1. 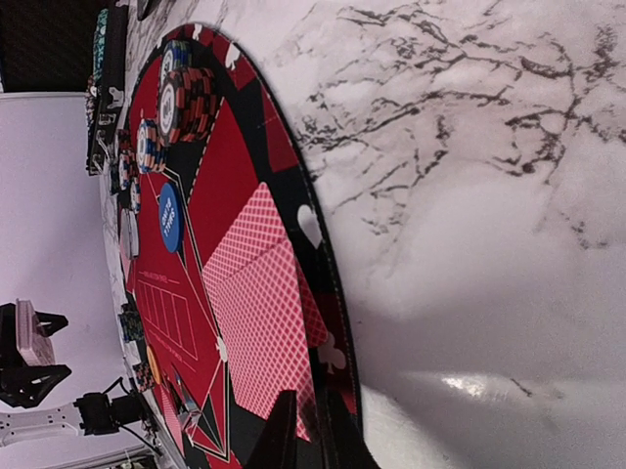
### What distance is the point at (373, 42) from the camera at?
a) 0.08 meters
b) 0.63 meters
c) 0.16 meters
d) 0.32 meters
a

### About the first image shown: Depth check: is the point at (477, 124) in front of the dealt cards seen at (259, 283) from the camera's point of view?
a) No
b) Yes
b

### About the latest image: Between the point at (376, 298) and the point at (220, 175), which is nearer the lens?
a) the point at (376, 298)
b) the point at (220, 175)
a

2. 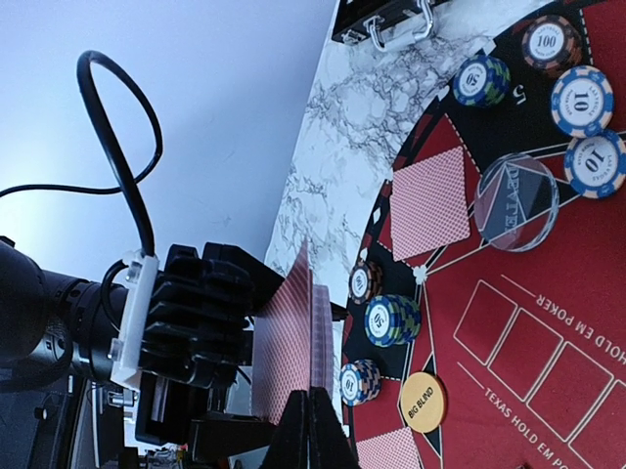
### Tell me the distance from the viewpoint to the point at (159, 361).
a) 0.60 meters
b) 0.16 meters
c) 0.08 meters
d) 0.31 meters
c

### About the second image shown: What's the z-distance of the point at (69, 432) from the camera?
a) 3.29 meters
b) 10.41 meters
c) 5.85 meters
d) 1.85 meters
a

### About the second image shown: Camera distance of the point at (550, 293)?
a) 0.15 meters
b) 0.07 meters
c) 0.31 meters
a

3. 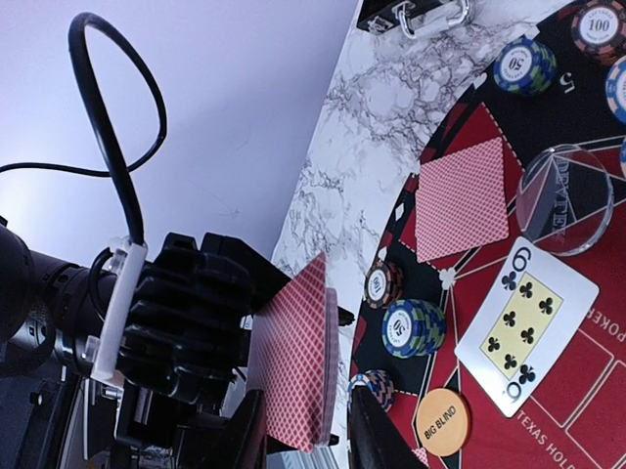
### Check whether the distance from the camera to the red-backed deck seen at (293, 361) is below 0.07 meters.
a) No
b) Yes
a

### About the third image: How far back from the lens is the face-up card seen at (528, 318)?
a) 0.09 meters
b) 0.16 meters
b

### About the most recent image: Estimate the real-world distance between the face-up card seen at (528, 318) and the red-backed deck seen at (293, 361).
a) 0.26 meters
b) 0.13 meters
b

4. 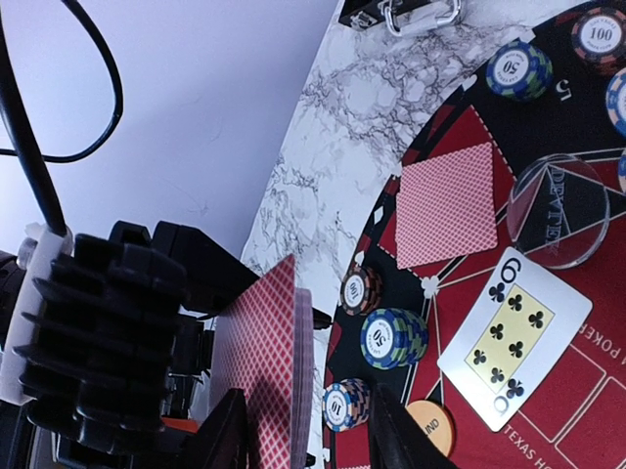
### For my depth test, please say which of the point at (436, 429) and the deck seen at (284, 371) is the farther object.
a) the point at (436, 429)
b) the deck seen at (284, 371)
a

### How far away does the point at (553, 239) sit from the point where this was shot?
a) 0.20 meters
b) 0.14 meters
b

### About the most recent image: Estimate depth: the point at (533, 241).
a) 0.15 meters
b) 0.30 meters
a

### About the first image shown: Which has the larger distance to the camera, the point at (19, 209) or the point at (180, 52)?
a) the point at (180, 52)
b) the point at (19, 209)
b

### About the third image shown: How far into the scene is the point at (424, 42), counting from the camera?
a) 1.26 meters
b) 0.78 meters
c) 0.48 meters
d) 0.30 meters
d

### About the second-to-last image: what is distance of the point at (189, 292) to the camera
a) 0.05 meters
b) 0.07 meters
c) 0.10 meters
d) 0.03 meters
b

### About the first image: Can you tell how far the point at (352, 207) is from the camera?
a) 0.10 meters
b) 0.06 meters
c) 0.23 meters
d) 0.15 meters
a

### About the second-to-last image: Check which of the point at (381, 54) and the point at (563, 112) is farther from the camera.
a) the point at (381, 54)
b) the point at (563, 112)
a

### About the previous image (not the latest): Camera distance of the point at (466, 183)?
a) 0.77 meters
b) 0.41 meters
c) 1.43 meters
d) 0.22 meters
d

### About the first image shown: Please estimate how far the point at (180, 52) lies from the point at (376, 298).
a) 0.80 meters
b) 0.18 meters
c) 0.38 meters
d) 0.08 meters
b

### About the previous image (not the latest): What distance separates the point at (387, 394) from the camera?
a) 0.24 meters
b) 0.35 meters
a

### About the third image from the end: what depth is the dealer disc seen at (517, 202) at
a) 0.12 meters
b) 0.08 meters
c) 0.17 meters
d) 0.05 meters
c

